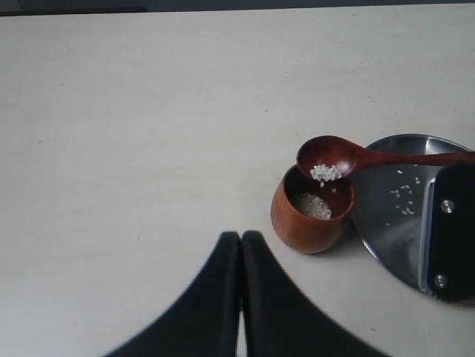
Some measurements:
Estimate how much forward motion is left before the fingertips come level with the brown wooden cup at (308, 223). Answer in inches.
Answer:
7.3 inches.
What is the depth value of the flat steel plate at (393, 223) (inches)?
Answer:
16.0 inches.
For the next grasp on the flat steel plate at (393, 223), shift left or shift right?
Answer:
Right.
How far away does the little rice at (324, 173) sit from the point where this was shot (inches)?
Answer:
13.3 inches.
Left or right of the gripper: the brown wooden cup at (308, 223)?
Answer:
Right.
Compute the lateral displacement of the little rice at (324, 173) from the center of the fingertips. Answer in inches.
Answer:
Right: 3.2 inches.
